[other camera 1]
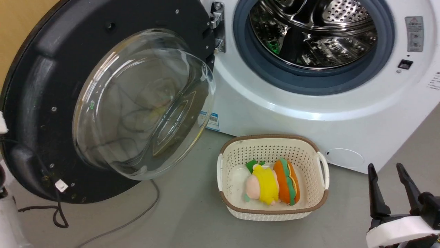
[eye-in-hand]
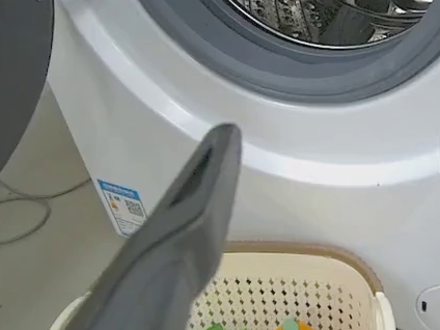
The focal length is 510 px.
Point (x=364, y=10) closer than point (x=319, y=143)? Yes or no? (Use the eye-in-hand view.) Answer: No
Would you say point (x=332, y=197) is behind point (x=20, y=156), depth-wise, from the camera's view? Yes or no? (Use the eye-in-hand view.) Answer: No
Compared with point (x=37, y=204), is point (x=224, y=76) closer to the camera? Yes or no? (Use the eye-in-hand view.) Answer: Yes
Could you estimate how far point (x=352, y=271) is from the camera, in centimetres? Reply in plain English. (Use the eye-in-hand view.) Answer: 51.5 centimetres, roughly.
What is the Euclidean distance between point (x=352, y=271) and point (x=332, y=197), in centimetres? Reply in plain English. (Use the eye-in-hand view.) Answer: The distance is about 8.3 centimetres.
